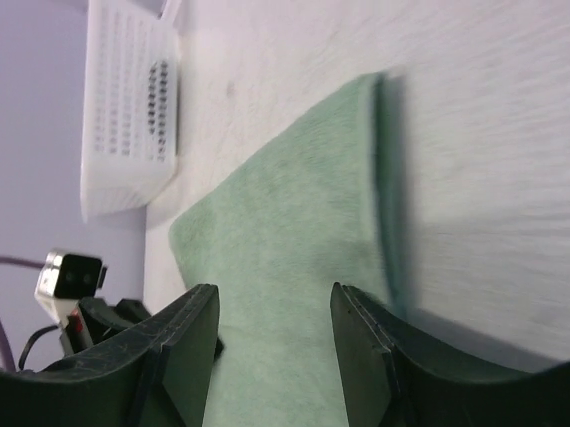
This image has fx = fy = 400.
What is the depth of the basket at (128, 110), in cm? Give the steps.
Physical size ~ 11.0 cm
Edges: (83, 110), (177, 113)
Size in pixels = sqrt((177 - 83)**2 + (113 - 110)**2) = 94 px
Depth = focal length * physical size / size in pixels = 400 * 11.0 / 94 = 46.8 cm
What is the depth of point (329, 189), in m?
0.167
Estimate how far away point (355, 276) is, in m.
0.151
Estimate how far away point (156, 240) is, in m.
0.620
